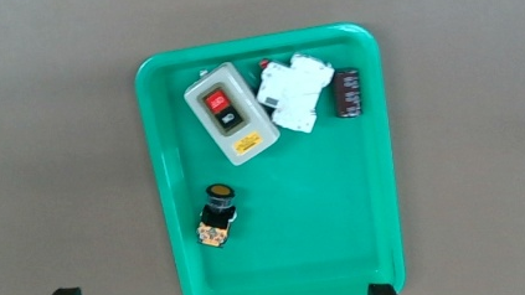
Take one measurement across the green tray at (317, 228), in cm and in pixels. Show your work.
Real size ~ 26.2 cm
Opposite edges: (160, 195), (391, 157)
Size in the image = sqrt((391 - 160)**2 + (195 - 157)**2) = 234 px
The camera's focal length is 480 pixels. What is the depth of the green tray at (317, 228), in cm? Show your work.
Distance from the camera = focal length * real size / size in the image = 480 * 26.2 / 234 = 53.7 cm
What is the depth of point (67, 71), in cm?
55.3
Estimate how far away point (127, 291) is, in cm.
61.6
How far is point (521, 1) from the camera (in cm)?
50.6
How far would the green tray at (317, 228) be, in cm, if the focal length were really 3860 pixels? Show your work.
Distance from the camera = focal length * real size / size in the image = 3860 * 26.2 / 234 = 432.2 cm
